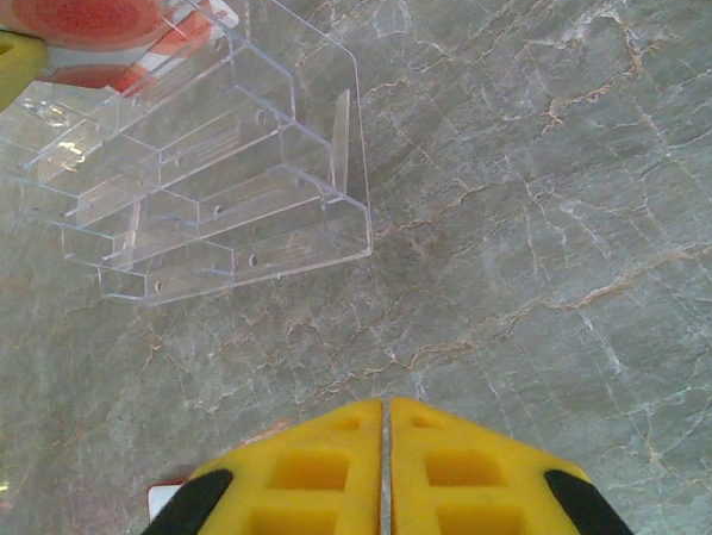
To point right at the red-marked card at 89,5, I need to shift 4.0 inches to the left and 3.0 inches up.
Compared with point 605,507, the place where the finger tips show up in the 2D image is higher.
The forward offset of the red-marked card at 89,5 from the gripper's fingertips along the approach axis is 4.3 inches.
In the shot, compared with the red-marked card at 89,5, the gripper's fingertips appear lower.
